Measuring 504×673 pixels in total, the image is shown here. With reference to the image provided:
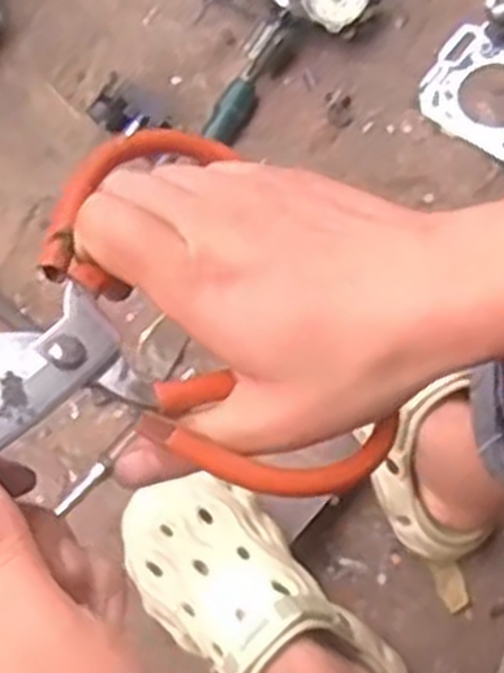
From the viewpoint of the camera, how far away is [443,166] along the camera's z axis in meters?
0.91

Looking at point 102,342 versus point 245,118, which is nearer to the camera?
point 102,342

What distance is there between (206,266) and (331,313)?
43 millimetres

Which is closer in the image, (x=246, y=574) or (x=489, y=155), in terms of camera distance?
(x=246, y=574)

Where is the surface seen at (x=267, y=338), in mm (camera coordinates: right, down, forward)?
(5, 1, 325)

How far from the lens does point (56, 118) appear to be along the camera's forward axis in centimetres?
100.1

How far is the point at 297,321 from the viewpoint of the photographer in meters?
0.32

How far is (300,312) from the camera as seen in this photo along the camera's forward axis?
321 mm

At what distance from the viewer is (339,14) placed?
92.1cm

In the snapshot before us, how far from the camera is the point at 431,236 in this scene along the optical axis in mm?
328

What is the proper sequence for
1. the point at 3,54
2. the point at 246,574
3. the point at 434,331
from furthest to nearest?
the point at 3,54, the point at 246,574, the point at 434,331

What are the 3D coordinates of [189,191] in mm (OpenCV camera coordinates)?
(-21, -51, 355)

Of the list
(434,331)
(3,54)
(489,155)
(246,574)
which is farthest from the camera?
(3,54)

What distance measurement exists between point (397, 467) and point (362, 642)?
0.437ft

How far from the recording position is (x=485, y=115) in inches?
36.04

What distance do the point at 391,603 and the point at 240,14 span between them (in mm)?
577

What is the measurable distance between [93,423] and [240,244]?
2.007 feet

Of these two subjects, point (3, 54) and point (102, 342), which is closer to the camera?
point (102, 342)

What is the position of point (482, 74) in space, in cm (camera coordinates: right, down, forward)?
(21.4, -24.2, 92.8)

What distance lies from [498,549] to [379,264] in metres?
0.56

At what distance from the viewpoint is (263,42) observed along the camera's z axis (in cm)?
92.8

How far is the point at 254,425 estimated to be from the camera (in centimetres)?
32.9

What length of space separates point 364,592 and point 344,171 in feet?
1.22
